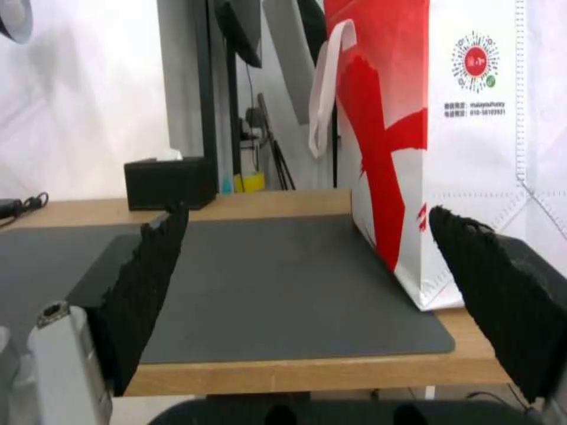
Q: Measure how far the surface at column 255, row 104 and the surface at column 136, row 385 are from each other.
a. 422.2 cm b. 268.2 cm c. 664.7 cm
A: b
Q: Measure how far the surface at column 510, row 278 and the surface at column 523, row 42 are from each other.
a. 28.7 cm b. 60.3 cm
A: a
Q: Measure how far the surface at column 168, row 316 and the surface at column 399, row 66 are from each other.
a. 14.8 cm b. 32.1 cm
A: b
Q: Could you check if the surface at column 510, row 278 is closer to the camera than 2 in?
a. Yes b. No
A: b
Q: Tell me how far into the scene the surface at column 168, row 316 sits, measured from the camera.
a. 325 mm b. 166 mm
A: a
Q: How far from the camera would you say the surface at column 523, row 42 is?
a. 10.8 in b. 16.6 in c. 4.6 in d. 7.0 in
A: a
